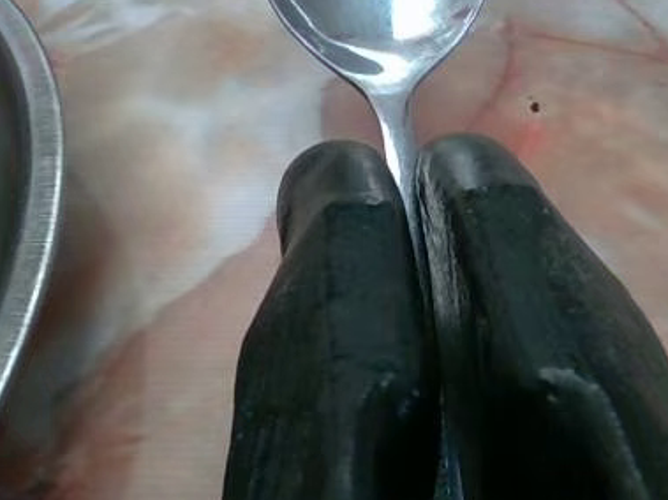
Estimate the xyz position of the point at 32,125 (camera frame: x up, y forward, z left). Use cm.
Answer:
(2.1, 11.9, 5.1)

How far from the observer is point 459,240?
0.072m

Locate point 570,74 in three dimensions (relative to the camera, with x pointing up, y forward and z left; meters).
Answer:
(0.045, 0.180, -0.061)

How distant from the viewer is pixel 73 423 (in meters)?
0.122

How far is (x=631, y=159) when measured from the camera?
0.535ft

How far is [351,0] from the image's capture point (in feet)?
0.386

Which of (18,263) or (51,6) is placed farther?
(51,6)

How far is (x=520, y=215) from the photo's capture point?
0.237ft

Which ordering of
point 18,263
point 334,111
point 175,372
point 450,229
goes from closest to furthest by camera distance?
point 450,229 → point 18,263 → point 175,372 → point 334,111

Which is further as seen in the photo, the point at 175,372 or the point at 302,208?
the point at 175,372

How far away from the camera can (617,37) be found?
0.619 feet

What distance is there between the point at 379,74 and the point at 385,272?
60 mm

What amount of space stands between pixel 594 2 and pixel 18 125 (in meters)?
0.158

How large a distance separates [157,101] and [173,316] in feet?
0.203

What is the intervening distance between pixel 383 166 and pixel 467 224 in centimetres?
2.5

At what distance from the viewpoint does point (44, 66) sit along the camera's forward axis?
0.426ft

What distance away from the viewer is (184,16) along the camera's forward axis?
0.191 m

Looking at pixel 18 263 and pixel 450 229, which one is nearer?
pixel 450 229

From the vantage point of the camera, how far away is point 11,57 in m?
0.130

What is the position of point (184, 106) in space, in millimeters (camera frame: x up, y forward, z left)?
(35, 170, 36)

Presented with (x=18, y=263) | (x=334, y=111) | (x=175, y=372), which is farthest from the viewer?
(x=334, y=111)

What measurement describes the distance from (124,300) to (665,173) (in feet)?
0.398
